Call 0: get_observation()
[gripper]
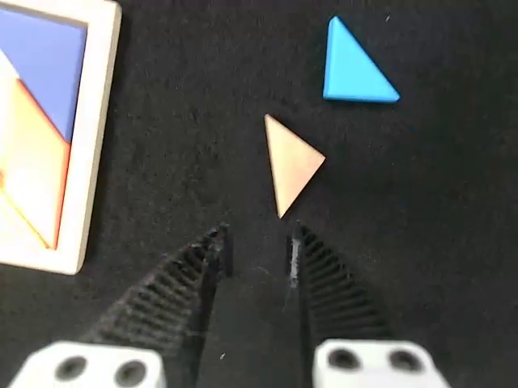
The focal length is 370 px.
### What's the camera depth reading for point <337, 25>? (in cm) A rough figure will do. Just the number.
17

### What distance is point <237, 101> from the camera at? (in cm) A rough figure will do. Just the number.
18

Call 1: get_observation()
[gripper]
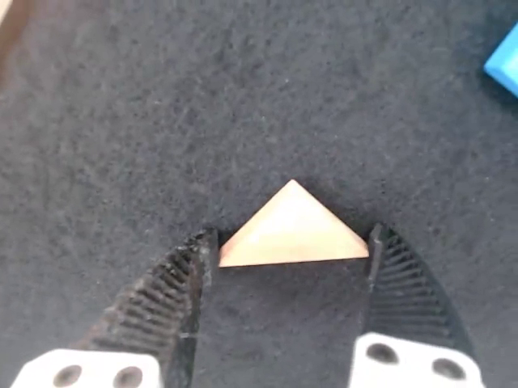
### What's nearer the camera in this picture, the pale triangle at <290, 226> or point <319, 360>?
pale triangle at <290, 226>

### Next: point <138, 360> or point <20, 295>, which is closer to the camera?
point <138, 360>

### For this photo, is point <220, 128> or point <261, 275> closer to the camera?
point <220, 128>

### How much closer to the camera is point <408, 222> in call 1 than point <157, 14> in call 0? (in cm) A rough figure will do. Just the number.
5

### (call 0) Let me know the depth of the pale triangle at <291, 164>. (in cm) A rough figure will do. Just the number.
18

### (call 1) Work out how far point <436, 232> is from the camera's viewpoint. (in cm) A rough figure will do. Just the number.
12

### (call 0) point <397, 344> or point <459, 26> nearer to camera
point <397, 344>

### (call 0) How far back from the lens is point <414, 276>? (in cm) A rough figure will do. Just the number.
20

